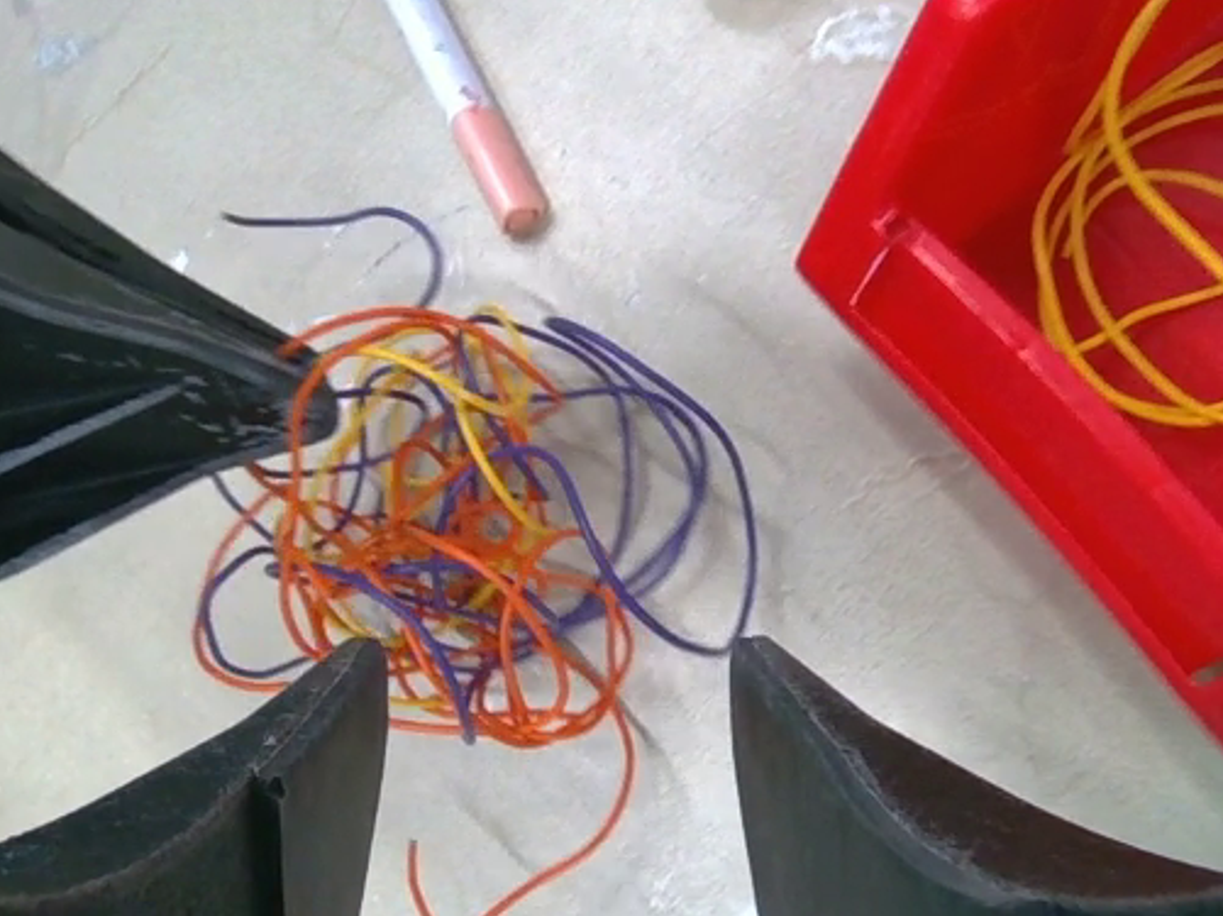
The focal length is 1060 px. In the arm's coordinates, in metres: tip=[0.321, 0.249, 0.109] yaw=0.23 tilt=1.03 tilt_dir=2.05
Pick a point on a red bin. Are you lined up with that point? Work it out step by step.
Red bin: at (1026, 409)
Where the gripper would land, going straight down: (723, 647)
Gap right in the picture ≈ 0.064 m
Gap up in the picture ≈ 0.041 m
Picture right, in the arm's axes = (cos(yaw), sin(yaw)) = (cos(0.23), sin(0.23)) = (0.974, 0.228)
Picture up, in the arm's axes = (-sin(yaw), cos(yaw)) = (-0.228, 0.974)
Move = gap right * picture right + gap up * picture up = 0.064 * (0.974, 0.228) + 0.041 * (-0.228, 0.974) = (0.053, 0.055) m
New position = tip + move = (0.321, 0.249) + (0.053, 0.055) = (0.374, 0.304) m
Length of the move = sqrt(0.053^2 + 0.055^2) = 0.076 m
Lined up (within 0.02 m)? 0.076 >= 0.02, so no
